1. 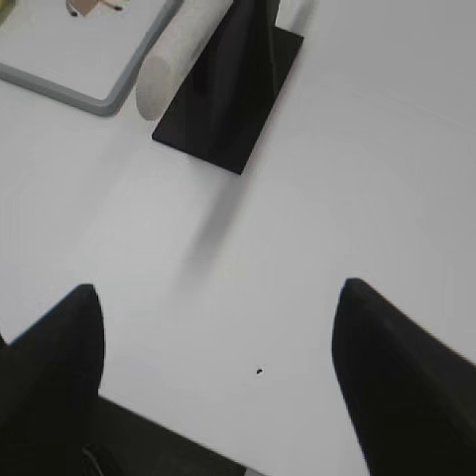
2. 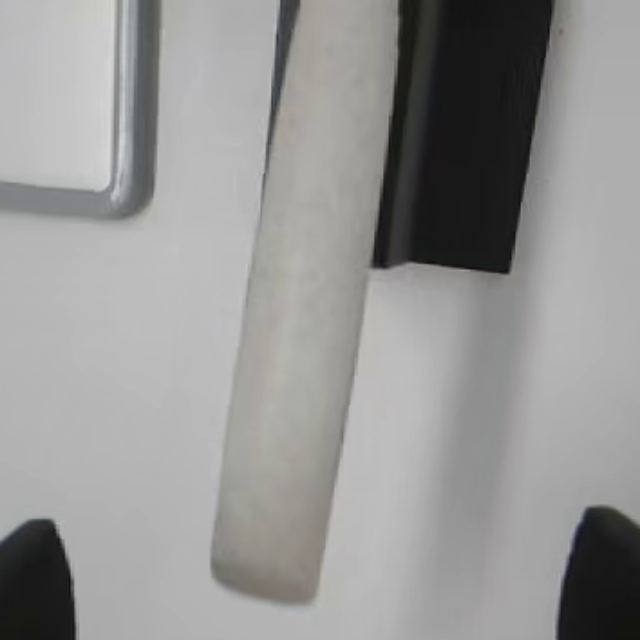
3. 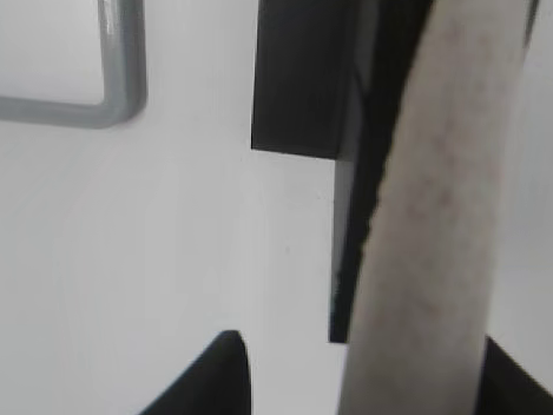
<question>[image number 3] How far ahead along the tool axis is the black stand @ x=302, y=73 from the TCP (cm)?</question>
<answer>9.6 cm.</answer>
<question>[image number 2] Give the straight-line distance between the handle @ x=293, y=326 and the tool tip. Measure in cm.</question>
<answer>4.0 cm.</answer>
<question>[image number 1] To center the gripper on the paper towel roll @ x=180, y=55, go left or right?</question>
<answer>Left.</answer>
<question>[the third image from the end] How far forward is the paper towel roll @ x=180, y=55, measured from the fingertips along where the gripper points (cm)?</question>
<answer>15.1 cm.</answer>
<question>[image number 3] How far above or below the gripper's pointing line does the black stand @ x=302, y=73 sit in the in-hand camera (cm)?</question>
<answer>Up 4.8 cm.</answer>
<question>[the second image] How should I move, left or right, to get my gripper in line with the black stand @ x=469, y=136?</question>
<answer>Right.</answer>
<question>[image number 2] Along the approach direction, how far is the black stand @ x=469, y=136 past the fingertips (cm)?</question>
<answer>16.3 cm.</answer>
